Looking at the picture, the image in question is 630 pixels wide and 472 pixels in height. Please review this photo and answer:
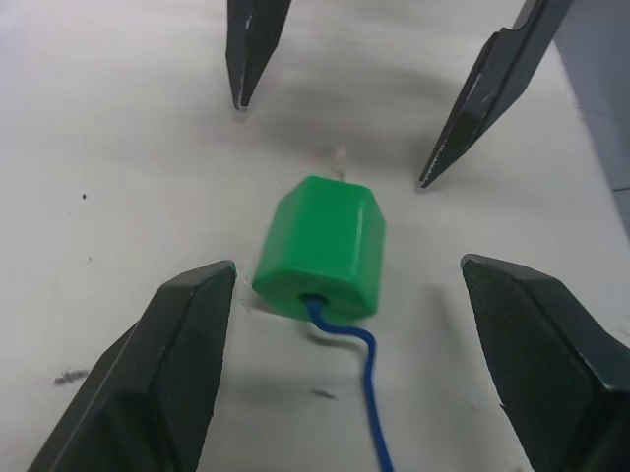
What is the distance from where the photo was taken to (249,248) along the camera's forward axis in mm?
111

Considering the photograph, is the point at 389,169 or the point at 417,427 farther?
the point at 389,169

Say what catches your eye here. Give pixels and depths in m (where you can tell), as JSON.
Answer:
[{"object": "lace", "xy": [369, 380]}, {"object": "green block", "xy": [324, 249], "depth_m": 0.089}]

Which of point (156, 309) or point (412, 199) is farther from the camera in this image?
point (412, 199)

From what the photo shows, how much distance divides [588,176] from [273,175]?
0.113 m

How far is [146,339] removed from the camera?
63 mm

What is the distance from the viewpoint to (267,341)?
9.8cm

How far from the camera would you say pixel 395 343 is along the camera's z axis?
100 millimetres

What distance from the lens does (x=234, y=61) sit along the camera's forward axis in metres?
0.127

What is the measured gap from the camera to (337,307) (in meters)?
0.093

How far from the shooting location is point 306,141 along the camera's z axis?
0.133m

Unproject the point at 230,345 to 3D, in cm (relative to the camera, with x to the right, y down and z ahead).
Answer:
(-2.1, 2.7, 9.6)

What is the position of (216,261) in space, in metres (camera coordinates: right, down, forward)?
(-0.028, 0.007, 0.108)

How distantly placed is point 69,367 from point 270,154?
82mm

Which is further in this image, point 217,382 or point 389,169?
point 389,169

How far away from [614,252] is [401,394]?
0.087 metres

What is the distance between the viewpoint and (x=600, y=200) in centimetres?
13.3
